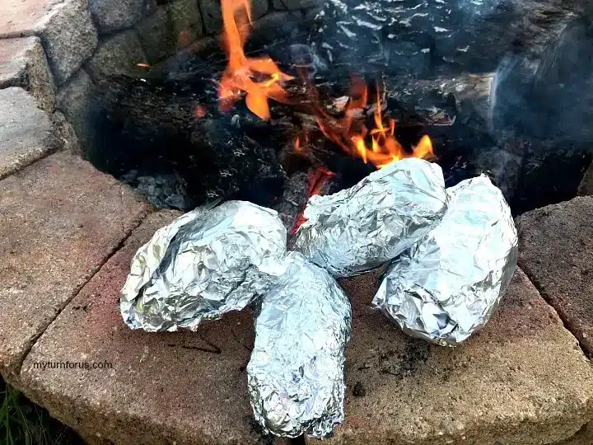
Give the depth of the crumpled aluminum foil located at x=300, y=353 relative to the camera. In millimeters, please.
541 millimeters.

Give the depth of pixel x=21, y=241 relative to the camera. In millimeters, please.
689 millimeters.

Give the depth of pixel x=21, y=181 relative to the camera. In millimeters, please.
746 millimeters.

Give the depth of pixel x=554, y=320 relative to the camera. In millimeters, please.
614 millimeters.

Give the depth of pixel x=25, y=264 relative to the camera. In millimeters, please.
670 millimeters.

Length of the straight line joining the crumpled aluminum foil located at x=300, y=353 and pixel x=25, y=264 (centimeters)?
28.5 centimeters or so.

